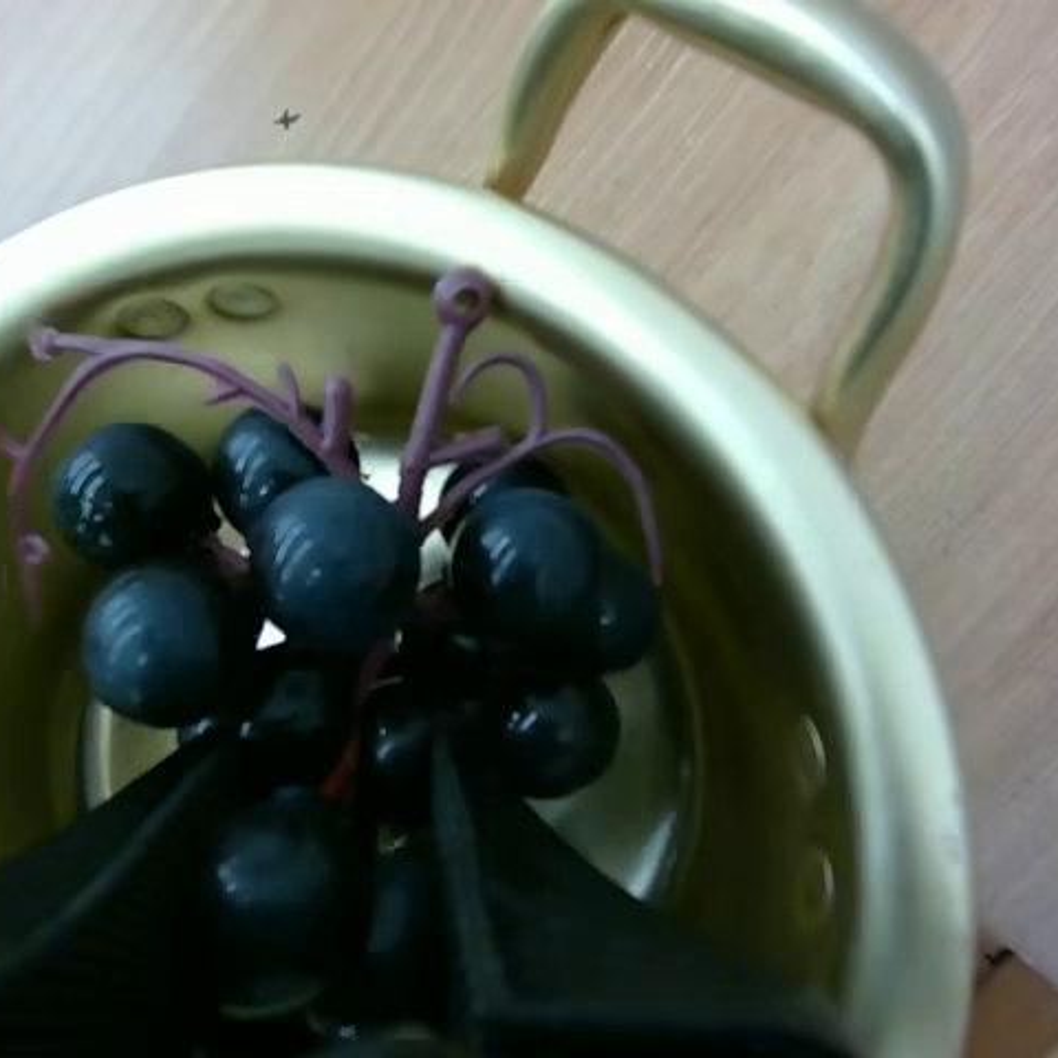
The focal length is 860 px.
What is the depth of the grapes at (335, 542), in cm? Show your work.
Real size ≈ 2.1 cm
Edge pixels: (335, 477), (335, 657)
Apparent size = 657 - 477 = 180 px
Distance from the camera = focal length × real size / apparent size = 860 × 2.1 / 180 = 10.0 cm
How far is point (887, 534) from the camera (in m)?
0.150
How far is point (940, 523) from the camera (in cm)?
14.9
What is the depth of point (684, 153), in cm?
16.4
